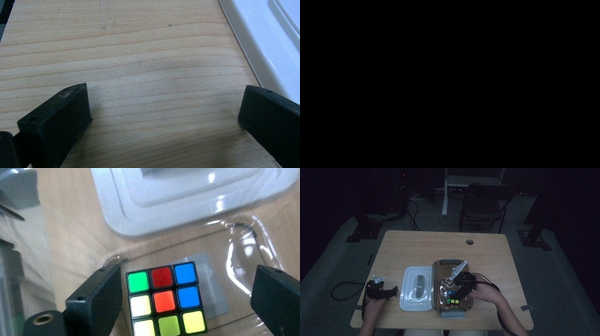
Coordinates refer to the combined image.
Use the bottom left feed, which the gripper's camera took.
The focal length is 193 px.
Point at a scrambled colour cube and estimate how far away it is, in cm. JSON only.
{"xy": [165, 304], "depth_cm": 14.7}
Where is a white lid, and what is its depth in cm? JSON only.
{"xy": [193, 202], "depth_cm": 22.9}
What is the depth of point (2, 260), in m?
0.228
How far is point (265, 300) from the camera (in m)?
0.093
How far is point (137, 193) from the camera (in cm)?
22.7
